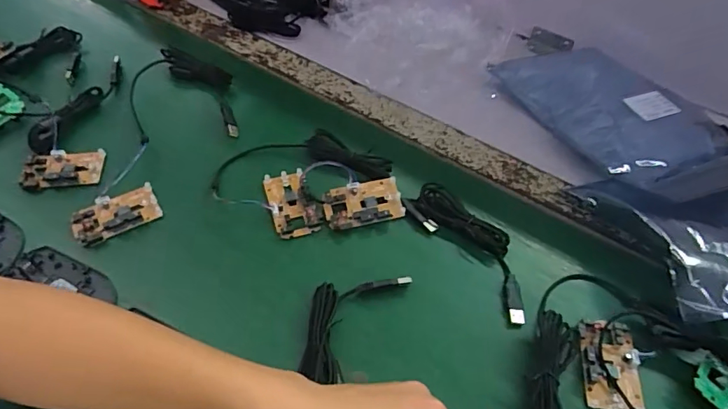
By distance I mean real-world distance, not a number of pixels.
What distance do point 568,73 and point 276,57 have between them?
38.2 cm

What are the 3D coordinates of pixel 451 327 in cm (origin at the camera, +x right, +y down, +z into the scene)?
(8.0, 11.1, 44.2)

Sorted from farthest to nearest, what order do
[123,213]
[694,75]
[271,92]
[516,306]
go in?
[694,75] > [271,92] > [123,213] > [516,306]

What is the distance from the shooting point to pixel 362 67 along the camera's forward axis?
2.152ft

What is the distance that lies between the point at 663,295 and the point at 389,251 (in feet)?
0.84

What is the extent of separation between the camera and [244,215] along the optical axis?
1.633 ft

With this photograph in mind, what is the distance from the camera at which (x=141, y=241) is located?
0.48 metres

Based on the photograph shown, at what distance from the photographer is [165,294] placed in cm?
45.4

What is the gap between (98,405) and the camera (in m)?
0.31

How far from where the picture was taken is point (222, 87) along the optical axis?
0.61m

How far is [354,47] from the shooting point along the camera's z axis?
0.68 metres

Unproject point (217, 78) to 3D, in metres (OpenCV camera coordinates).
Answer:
(-0.187, -0.161, 0.619)

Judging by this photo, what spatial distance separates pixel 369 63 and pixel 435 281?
0.33 metres

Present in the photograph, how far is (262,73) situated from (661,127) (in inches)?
19.00

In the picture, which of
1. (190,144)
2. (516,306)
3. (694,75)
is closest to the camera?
(516,306)

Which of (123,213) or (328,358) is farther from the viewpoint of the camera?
(123,213)

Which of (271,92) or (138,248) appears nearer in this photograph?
(138,248)

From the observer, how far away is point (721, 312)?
411 millimetres

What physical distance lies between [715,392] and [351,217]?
34.1cm

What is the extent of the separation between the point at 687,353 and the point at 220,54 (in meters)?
0.62

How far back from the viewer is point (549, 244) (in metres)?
0.50

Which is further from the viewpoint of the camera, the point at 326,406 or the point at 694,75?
the point at 694,75

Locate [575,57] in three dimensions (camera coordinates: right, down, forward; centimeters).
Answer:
(27.5, -19.0, 63.2)
